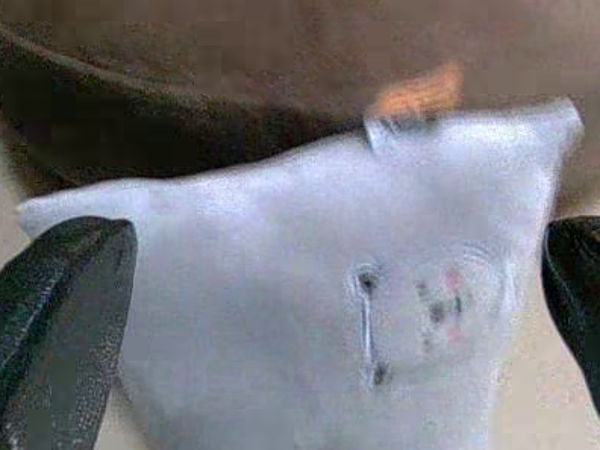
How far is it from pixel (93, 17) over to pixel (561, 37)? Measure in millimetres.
293 mm
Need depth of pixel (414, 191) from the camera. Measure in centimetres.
31.7 cm
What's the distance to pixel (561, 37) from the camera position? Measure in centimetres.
37.5 cm
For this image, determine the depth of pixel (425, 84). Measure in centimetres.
35.3 cm
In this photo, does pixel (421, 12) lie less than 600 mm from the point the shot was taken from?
Yep
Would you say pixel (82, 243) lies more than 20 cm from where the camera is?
Nope
